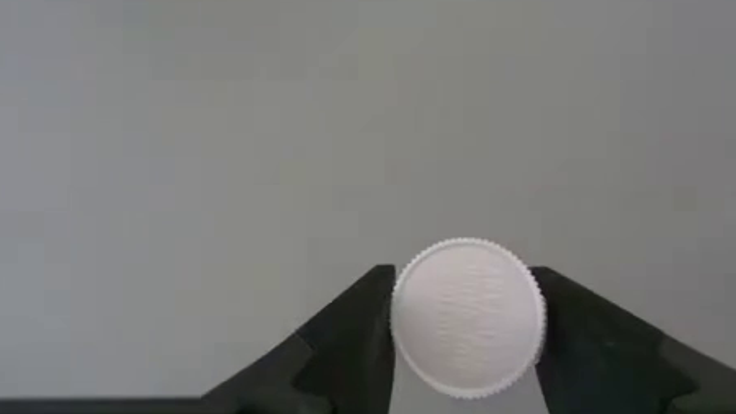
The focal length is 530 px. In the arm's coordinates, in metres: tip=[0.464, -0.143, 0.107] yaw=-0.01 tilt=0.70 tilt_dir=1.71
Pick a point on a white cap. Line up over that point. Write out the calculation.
White cap: pixel (468, 316)
Going straight down, the gripper lands at: (464, 288)
Offset right in the picture: about 0.001 m
Offset up in the picture: about -0.009 m
Picture right, in the arm's axes = (cos(yaw), sin(yaw)) = (cos(-0.01), sin(-0.01)) = (1.000, -0.010)
Picture up, in the arm's axes = (-sin(yaw), cos(yaw)) = (0.010, 1.000)
Move = offset right * picture right + offset up * picture up = 0.001 * (1.000, -0.010) + (-0.009) * (0.010, 1.000) = (0.001, -0.009) m
Target = tip + move = (0.464, -0.143) + (0.001, -0.009) = (0.465, -0.152) m
Distance to move = sqrt(0.001^2 + (-0.009)^2) = 0.009 m
Already lined up (within 0.02 m)? 0.009 < 0.02, so yes
